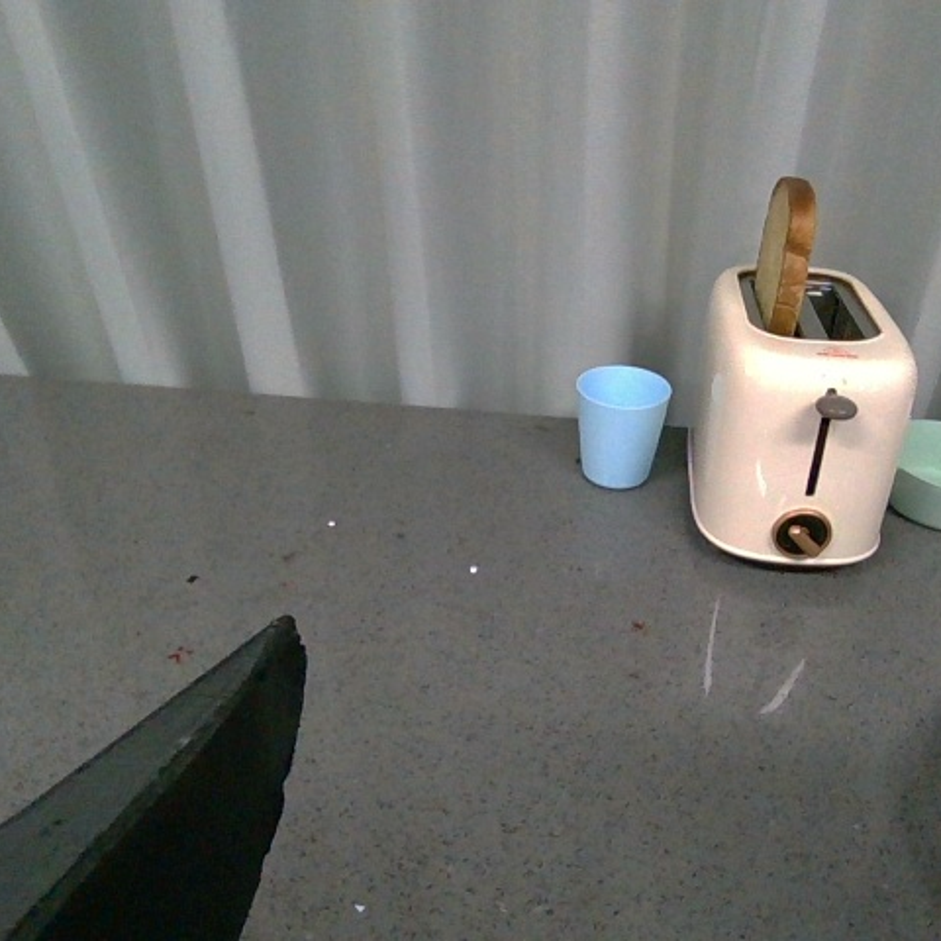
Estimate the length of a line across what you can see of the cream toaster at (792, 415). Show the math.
Actual span ≈ 13.5 cm
Edges: (700, 401), (904, 432)
Apparent span = √((904 - 700)² + (432 - 401)²) = 206 px
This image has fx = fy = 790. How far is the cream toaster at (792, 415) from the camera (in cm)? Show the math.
Distance = focal length × actual span / apparent span = 790 × 13.5 / 206 = 51.8 cm
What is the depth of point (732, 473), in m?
0.532
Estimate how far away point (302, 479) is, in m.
0.657
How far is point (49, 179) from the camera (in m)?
0.710
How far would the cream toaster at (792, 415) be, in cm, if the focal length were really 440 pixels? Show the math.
Distance = focal length × actual span / apparent span = 440 × 13.5 / 206 = 28.8 cm
